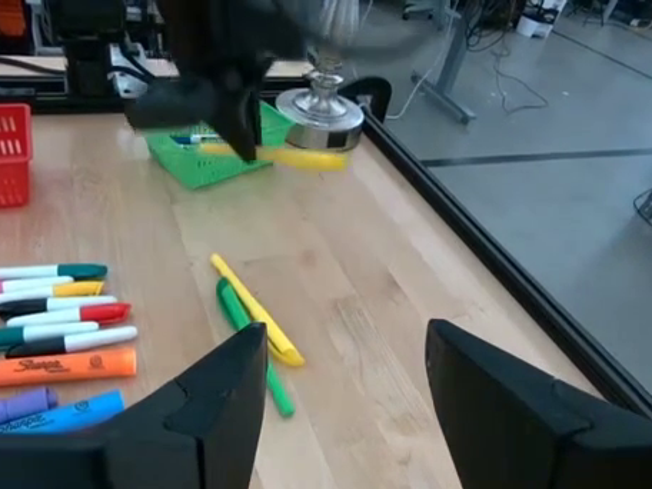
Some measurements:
Query: Suppose a robot labels objects in order along a horizontal pass, and the blue marker at pixel (93, 409) gets a later label than the pale yellow marker at pixel (285, 351). Did it start at the left or right?
Result: right
Query: Should a stitched panorama frame go on the right or left edge to reveal more space on the side of the gripper opposite the blue marker at pixel (93, 409)?
Result: right
